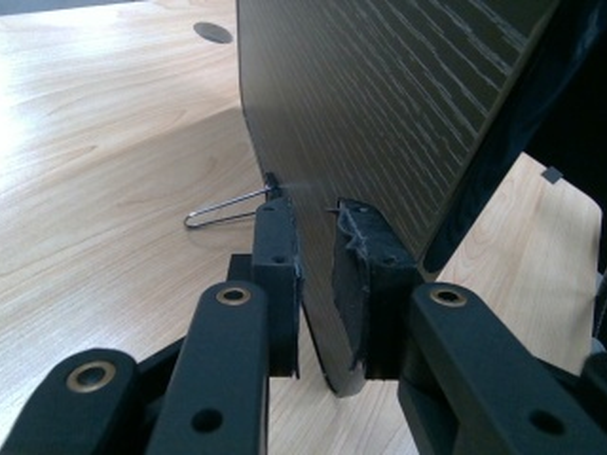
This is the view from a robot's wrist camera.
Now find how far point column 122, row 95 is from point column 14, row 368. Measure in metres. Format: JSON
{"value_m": 0.248}

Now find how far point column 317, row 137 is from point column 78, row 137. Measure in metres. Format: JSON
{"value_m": 0.204}

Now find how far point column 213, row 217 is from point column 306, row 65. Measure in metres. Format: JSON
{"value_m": 0.138}

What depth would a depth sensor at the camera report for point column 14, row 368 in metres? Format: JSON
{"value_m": 0.190}

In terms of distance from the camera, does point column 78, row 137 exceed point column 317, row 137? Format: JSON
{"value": true}

